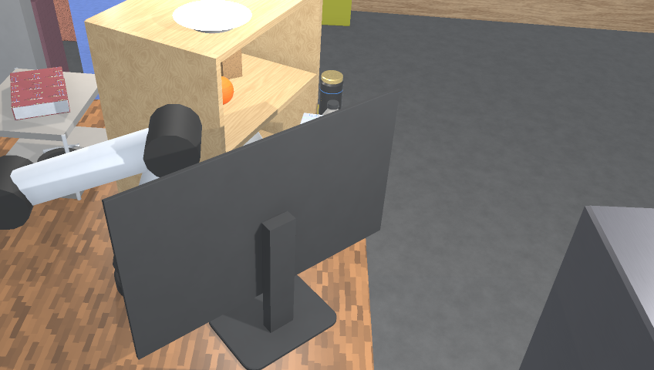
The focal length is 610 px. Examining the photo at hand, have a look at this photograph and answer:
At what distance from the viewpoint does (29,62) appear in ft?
8.09

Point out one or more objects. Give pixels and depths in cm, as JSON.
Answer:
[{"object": "monitor", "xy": [251, 233], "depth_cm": 105.6}, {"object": "book", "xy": [38, 93], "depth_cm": 146.7}, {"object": "jar", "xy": [330, 89], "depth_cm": 178.2}, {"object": "plate", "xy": [212, 15], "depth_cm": 127.0}]

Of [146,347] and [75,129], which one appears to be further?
[75,129]

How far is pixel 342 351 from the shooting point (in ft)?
3.92

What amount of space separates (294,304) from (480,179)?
175.9 centimetres

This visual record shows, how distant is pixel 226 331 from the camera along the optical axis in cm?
120.5

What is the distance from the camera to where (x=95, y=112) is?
182.4 centimetres

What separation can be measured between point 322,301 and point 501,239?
1427 millimetres

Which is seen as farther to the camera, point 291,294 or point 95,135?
point 95,135

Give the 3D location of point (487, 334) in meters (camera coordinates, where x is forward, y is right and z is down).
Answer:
(2.119, 0.551, 0.514)

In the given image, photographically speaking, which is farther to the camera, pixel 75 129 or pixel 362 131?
pixel 75 129

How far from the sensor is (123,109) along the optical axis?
1.32 meters

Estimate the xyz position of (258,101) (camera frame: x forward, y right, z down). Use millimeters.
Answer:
(1455, -162, -198)

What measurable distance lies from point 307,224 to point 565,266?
0.51m

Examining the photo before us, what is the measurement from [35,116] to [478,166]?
2.03 meters

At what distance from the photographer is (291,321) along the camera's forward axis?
1231 millimetres

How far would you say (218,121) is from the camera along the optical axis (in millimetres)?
1211

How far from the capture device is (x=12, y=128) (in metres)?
1.41
